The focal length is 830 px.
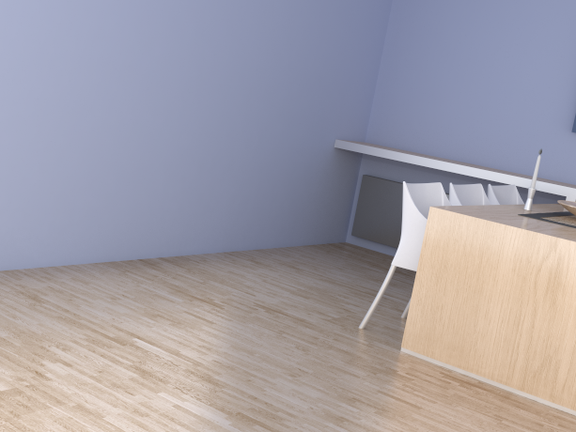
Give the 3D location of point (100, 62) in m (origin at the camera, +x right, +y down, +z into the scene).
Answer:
(-1.00, -0.82, 4.35)

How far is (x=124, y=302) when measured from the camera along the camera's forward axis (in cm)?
401

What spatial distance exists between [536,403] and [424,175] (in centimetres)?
306

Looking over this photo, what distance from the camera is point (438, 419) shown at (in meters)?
3.29

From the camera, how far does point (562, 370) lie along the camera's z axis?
12.1ft

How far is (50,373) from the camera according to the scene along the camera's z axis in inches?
116

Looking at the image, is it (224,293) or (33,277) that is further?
(224,293)

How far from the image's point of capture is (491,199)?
521cm

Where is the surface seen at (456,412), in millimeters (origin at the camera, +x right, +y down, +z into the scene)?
(663, 780, 3405)

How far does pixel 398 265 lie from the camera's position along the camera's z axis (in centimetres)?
428

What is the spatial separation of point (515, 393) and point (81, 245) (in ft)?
7.70

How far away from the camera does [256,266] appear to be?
5400 mm

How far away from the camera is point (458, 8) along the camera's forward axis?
6.39m

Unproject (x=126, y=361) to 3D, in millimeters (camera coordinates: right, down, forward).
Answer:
(-631, 567, 3229)

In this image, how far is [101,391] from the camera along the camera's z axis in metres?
2.89

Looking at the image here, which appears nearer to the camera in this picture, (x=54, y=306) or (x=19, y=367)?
(x=19, y=367)

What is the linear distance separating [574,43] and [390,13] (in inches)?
57.5

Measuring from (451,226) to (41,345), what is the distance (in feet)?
6.32

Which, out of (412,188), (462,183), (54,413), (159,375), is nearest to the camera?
(54,413)

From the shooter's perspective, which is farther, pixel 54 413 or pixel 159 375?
pixel 159 375

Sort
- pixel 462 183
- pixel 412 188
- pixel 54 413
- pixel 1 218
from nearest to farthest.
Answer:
pixel 54 413 < pixel 1 218 < pixel 412 188 < pixel 462 183

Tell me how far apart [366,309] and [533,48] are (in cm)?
251

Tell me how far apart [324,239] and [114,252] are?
7.59 ft
